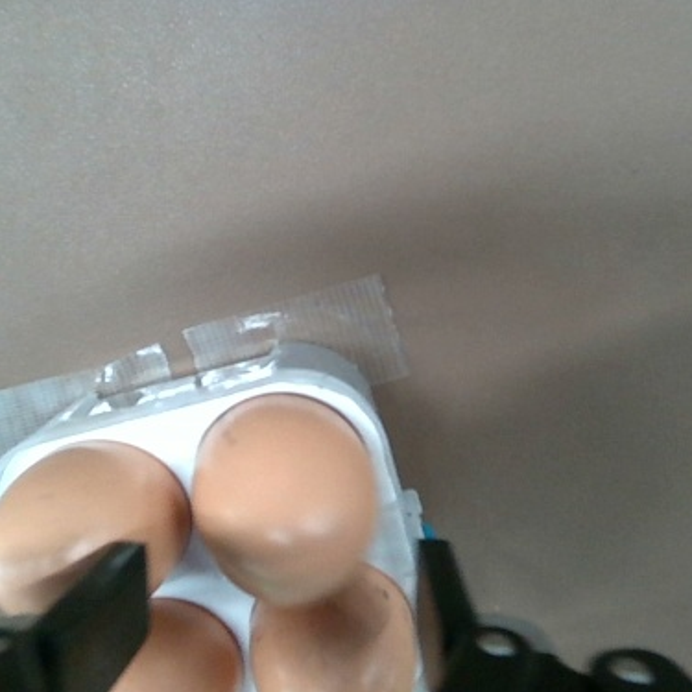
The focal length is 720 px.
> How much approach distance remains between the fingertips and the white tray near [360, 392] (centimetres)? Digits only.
2.4
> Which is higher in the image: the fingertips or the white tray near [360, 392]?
the white tray near [360, 392]
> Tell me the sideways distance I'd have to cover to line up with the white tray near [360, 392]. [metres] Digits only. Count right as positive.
0.020
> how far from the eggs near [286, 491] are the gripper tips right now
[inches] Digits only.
0.9
